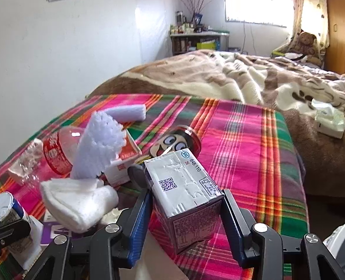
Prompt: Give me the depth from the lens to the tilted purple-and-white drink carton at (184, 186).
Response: 0.103 m

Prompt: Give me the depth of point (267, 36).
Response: 1.930 m

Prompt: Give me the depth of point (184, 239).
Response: 0.109 m

